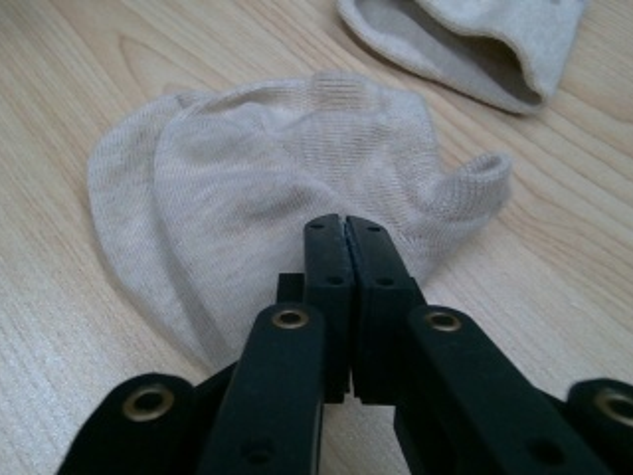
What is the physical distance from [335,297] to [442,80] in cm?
10.8

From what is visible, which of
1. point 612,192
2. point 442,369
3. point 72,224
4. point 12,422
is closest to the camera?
point 442,369

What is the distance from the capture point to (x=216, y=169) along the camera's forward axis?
0.112 meters

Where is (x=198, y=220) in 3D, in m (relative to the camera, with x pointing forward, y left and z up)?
(0.100, 0.027, 0.004)

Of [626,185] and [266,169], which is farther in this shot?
[626,185]

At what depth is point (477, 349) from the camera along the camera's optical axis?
0.216 feet

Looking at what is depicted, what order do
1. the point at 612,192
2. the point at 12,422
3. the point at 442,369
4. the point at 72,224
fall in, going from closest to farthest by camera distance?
the point at 442,369
the point at 12,422
the point at 72,224
the point at 612,192

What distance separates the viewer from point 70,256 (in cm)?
11.2

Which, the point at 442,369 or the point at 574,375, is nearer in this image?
the point at 442,369

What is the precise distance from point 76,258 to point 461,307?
103 mm

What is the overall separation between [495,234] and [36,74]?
6.21 inches

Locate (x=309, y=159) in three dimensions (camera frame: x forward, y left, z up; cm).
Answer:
(12.4, 0.2, 2.3)

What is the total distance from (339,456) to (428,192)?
0.214 feet

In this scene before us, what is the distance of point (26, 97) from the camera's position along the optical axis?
0.137 m

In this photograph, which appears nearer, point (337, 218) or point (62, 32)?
point (337, 218)

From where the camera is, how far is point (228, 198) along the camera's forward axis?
106 mm

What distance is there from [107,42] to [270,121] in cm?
7.3

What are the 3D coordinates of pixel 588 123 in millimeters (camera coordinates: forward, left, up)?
(154, -97, 40)

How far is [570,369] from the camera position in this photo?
0.362 ft

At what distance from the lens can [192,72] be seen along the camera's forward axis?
0.488 feet

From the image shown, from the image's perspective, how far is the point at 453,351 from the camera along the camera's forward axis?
6.5cm

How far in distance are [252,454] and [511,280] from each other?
0.096 metres

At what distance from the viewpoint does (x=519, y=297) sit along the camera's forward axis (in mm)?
119
